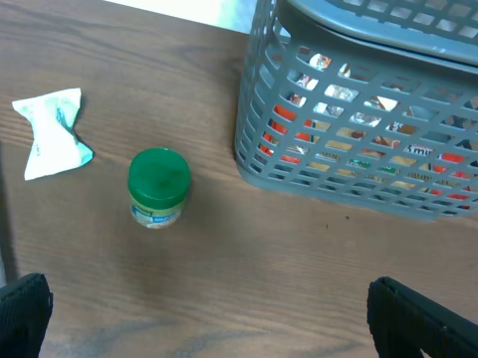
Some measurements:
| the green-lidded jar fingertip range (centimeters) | 25.8 |
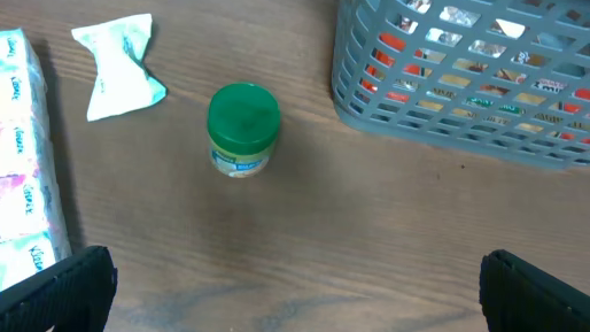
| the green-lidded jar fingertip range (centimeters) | 25.1 |
